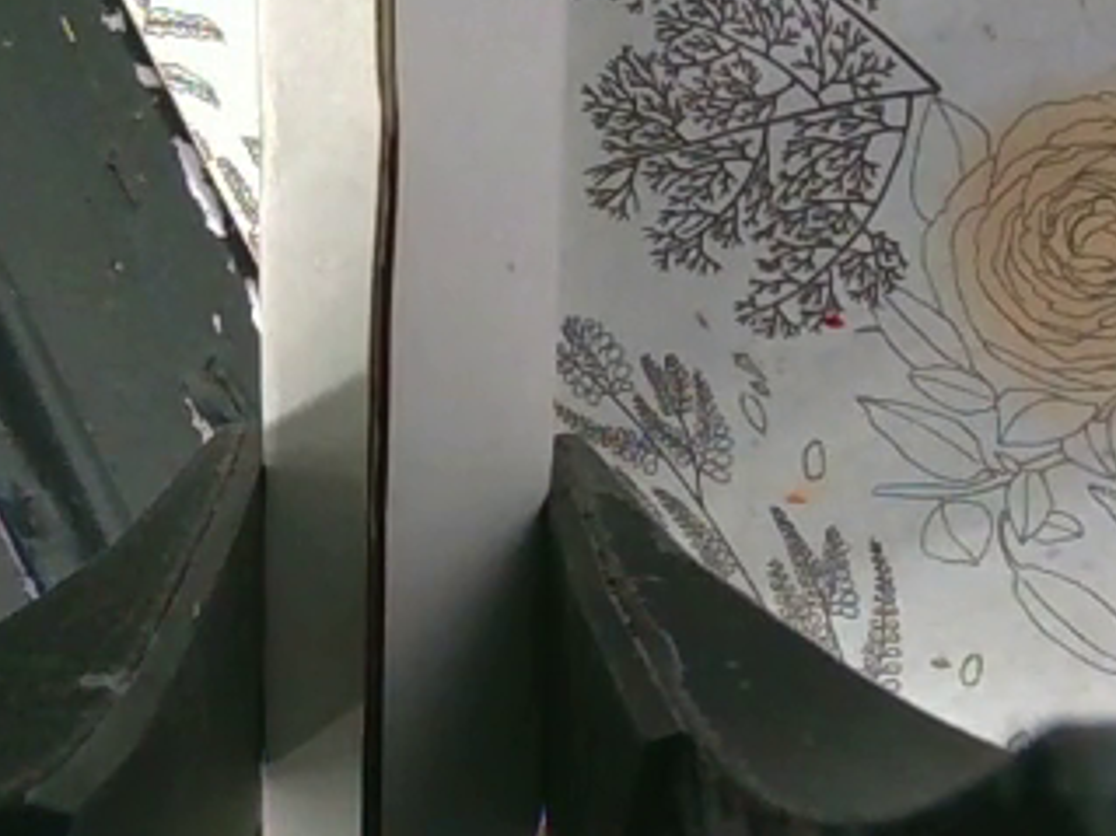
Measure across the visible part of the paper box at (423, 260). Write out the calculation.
Actual span ≈ 2.5 cm
Opposite edges: (260, 260), (558, 260)
Apparent span = 558 − 260 = 298 px
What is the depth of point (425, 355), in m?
0.117
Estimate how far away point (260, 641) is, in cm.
11.8
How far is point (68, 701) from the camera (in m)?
0.080
